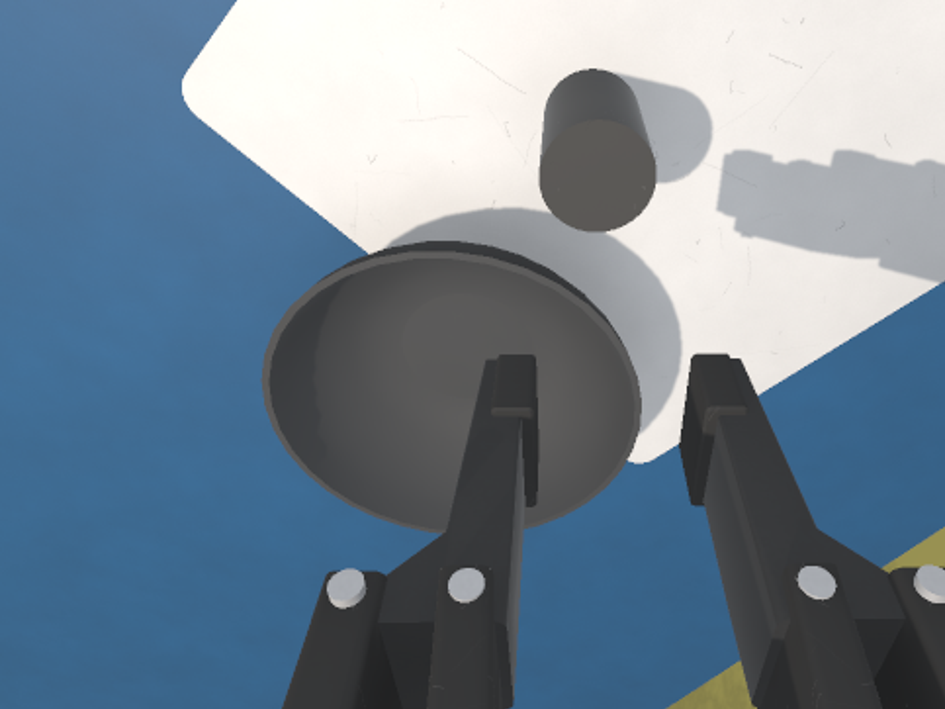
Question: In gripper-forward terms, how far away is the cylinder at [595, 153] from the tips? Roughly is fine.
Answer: around 101 millimetres

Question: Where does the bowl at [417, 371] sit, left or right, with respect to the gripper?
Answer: left

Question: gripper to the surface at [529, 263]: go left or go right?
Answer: left

